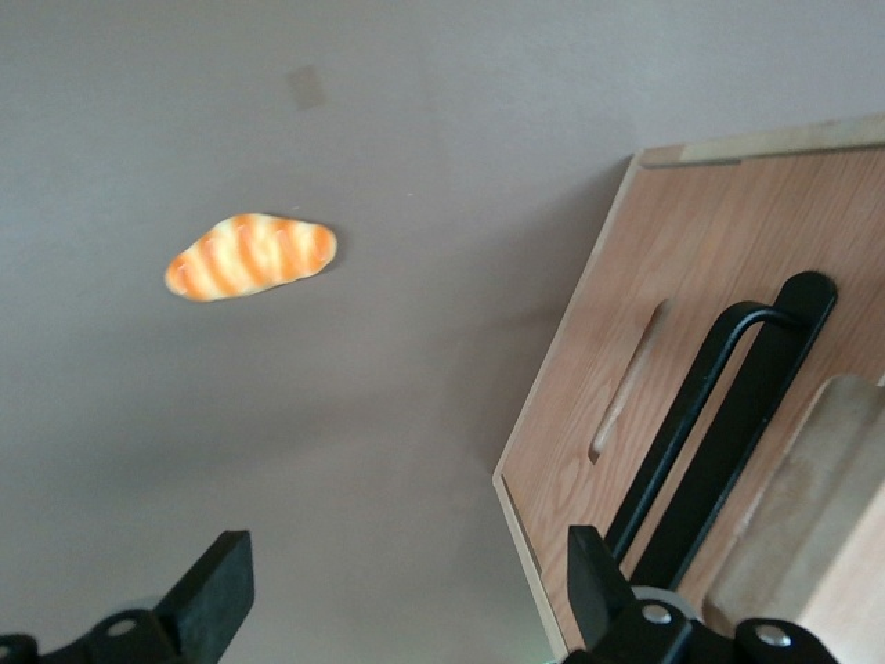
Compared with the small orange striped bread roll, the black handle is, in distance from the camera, closer.
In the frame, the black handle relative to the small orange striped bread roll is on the right.
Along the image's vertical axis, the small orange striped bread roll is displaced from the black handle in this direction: up.
